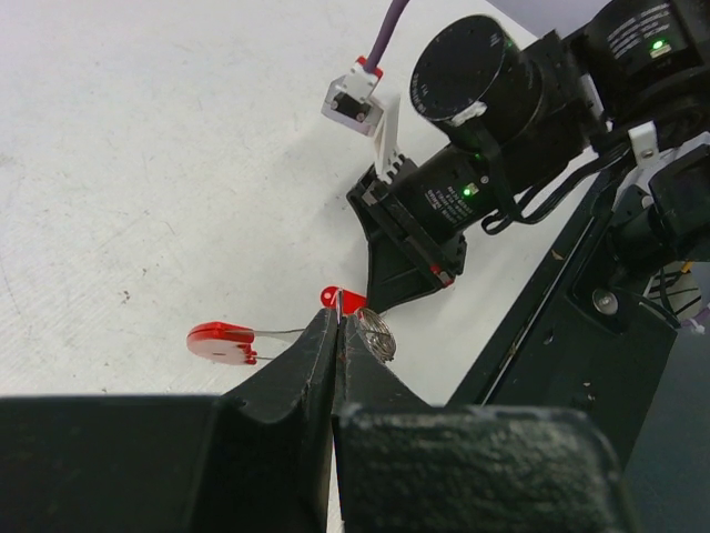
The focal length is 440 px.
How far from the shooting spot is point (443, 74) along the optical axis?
0.769ft

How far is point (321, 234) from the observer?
0.425 m

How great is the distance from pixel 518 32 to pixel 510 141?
0.481 m

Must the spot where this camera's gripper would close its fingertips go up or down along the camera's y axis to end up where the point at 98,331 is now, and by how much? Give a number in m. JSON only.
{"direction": "down", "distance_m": 0.031}

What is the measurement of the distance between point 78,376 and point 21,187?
7.19 inches

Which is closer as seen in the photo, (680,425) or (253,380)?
(253,380)

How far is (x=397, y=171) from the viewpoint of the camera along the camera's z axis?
308mm

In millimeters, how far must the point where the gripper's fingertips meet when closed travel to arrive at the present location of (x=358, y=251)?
280

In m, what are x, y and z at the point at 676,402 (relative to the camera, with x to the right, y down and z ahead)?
(0.327, 0.132, 0.436)

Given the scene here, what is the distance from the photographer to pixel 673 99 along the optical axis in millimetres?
236

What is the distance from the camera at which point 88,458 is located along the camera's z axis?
0.102ft

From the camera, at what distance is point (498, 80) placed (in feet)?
0.718

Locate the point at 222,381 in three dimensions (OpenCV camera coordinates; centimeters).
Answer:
(-10.5, 8.8, 35.1)

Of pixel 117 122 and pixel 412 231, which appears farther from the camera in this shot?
pixel 117 122

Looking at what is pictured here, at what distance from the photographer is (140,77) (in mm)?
454

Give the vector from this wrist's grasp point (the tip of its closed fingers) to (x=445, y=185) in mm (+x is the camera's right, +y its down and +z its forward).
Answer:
(66, -74, 139)

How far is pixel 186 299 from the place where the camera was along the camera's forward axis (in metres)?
0.372

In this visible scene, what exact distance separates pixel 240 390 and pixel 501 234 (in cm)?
43.8

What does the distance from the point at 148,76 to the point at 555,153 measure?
41.2 cm

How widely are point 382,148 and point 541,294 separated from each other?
26.7cm

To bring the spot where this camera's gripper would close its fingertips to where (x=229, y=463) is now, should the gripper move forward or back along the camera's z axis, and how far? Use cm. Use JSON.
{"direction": "back", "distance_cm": 11.1}

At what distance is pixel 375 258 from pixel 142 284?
0.199 metres

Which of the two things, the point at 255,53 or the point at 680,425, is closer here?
the point at 680,425

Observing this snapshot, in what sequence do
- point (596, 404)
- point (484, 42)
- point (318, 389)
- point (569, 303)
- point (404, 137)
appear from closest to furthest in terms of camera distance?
point (318, 389), point (484, 42), point (596, 404), point (569, 303), point (404, 137)

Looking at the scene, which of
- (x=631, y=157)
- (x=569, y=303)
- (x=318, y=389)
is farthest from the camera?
(x=569, y=303)

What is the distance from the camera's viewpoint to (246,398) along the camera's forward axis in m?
0.076

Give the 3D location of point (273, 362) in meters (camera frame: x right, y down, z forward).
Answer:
(-0.018, 0.020, 0.097)
